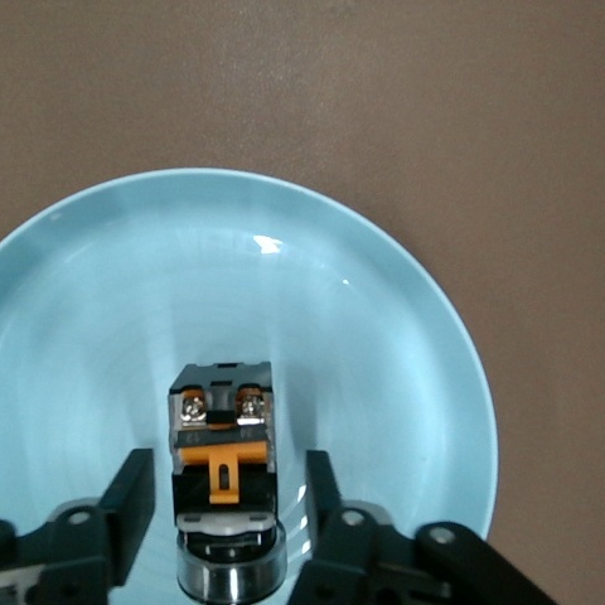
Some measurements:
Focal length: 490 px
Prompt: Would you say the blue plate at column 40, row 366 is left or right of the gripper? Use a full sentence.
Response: The lateral correction needed for the blue plate at column 40, row 366 is to the left.

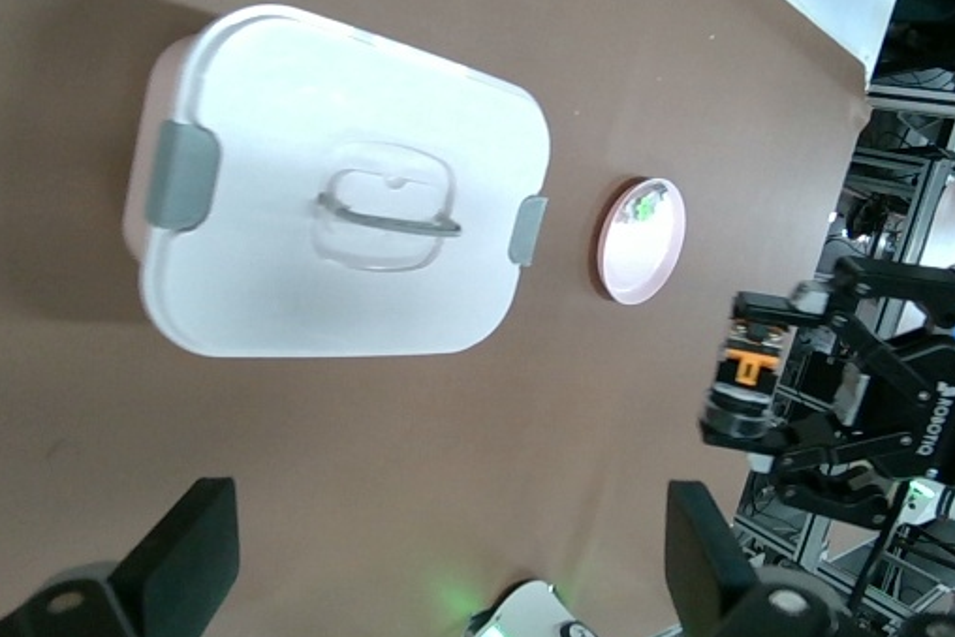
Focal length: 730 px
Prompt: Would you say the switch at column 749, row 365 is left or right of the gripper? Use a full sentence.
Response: The lateral correction needed for the switch at column 749, row 365 is to the right.

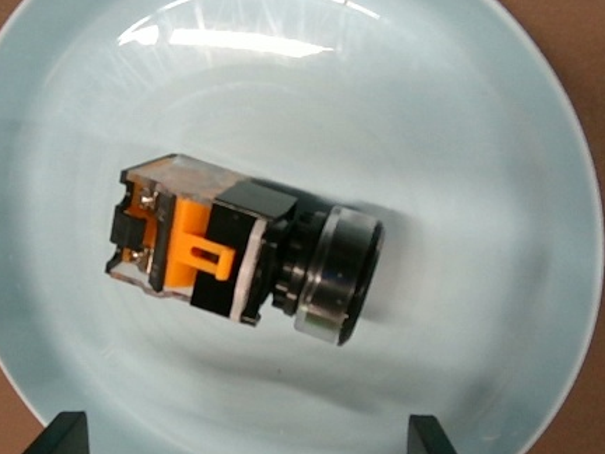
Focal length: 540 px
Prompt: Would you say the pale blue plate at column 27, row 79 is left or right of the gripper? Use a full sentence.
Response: The lateral correction needed for the pale blue plate at column 27, row 79 is to the left.

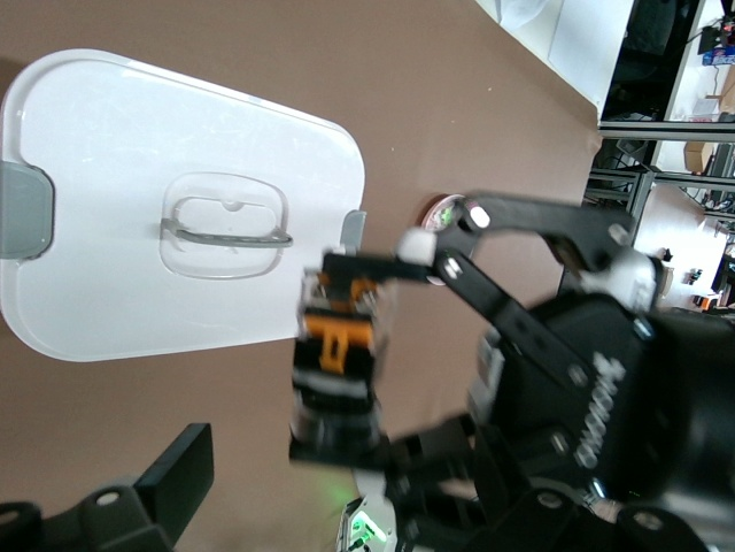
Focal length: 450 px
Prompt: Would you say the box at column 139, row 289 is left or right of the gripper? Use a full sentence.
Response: The lateral correction needed for the box at column 139, row 289 is to the left.

